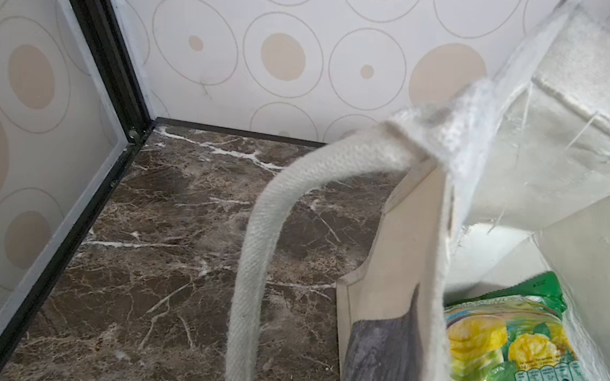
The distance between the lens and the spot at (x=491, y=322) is 22.8 centimeters.
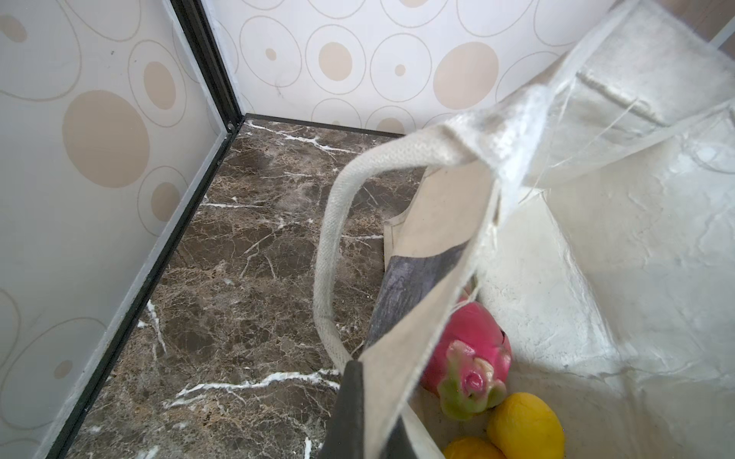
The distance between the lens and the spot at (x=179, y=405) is 26.5 centimeters.
